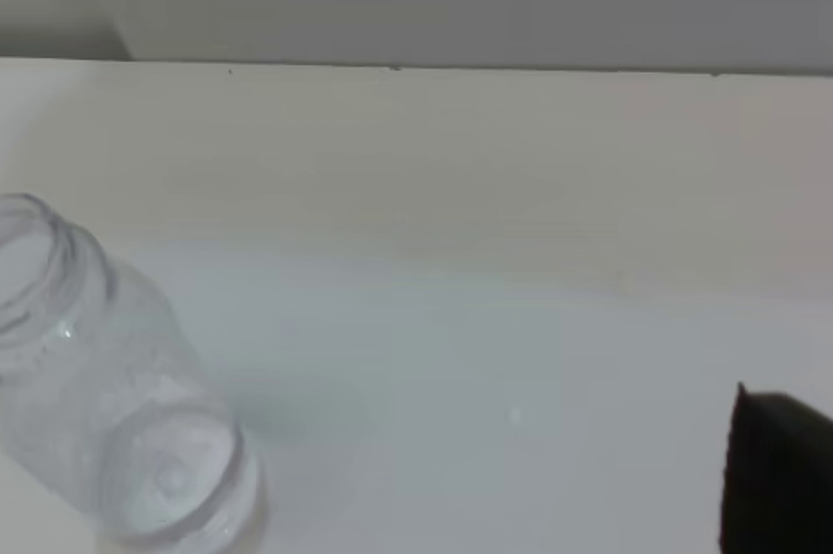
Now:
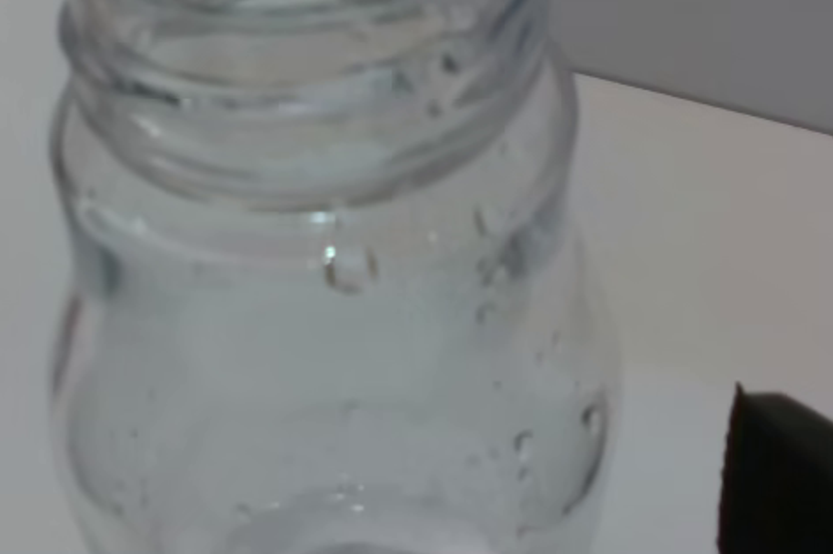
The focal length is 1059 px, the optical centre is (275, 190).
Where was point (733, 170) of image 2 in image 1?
[304, 107]
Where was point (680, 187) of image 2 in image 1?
[276, 130]
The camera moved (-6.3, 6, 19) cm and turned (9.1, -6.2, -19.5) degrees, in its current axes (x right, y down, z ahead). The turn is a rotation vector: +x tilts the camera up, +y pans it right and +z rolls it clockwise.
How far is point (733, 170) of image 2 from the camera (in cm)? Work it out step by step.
Same point in image 1: (304, 107)
Lens distortion: small
With the camera's turn undone = (304, 107) rotated by (-9.1, 6.2, 19.5) degrees = (415, 307)
Shift in x = 415 − 733 = -318 px
Pixels from centre = 415 − 275 = 140 px
Depth = (focal length × move right − pixels from centre × move ahead) ÷ shift = (1059 × (-6.3) − 140 × 19) ÷ (-318) = (-6671.7 − 2660) ÷ (-318) = -9331.7 ÷ (-318) = 29.3 cm
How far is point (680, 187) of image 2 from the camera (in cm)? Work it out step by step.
Same point in image 1: (276, 130)
Lens distortion: small
With the camera's turn undone = (276, 130) rotated by (-9.1, 6.2, 19.5) degrees = (381, 319)
Shift in x = 381 − 680 = -299 px
Pixels from centre = 381 − 275 = 106 px
Depth = (focal length × move right − pixels from centre × move ahead) ÷ shift = (1059 × (-6.3) − 106 × 19) ÷ (-299) = (-6671.7 − 2014) ÷ (-299) = -8685.7 ÷ (-299) = 29.0 cm
